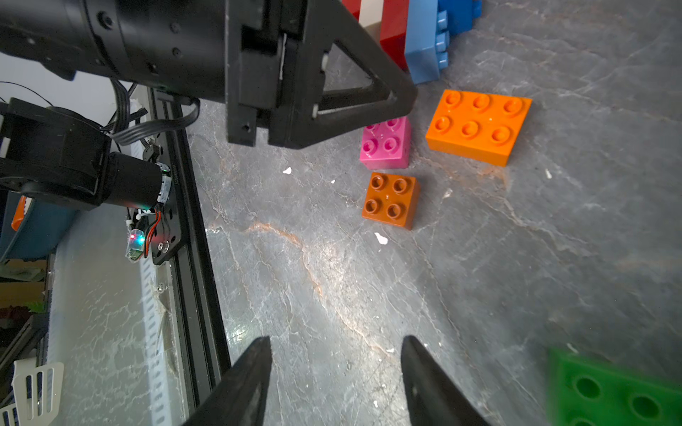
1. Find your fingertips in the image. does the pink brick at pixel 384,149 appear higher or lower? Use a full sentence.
The pink brick at pixel 384,149 is higher in the image.
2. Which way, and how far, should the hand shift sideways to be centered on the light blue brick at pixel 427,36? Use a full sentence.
I need to move sideways to line up with the light blue brick at pixel 427,36, and the move is 5.9 centimetres to the right.
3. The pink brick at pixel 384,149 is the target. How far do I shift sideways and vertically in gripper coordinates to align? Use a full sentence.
Aligning the claw with the pink brick at pixel 384,149 in the gripper's frame takes 3.3 centimetres to the right and 5.0 centimetres up.
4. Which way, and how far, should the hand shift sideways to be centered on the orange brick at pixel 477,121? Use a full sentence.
I need to move sideways to line up with the orange brick at pixel 477,121, and the move is 8.4 centimetres to the right.
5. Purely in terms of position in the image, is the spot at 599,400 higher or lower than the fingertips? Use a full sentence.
In the image, the spot at 599,400 appears lower than the fingertips.
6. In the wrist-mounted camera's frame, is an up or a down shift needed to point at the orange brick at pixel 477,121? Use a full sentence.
Per the wrist feed, pointing the jaws at the orange brick at pixel 477,121 needs a move up.
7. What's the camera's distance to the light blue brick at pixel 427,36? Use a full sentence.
In camera coordinates, the light blue brick at pixel 427,36 has a depth of 15.5 centimetres.
